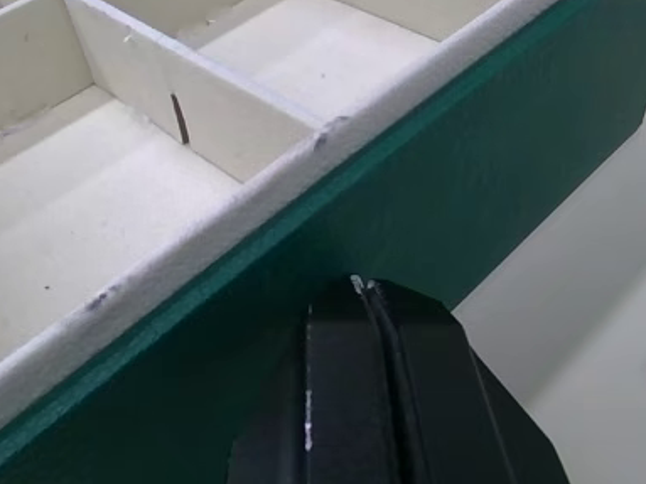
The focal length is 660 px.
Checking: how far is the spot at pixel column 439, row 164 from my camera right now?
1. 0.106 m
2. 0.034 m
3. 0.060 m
1. 0.106 m
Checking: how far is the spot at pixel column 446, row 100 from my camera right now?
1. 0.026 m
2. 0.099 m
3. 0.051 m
2. 0.099 m
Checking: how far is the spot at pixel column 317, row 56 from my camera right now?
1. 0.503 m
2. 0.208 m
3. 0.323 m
2. 0.208 m
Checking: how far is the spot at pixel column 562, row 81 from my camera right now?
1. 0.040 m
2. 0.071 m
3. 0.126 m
3. 0.126 m
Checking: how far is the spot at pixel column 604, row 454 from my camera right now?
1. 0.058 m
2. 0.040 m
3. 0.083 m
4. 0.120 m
4. 0.120 m
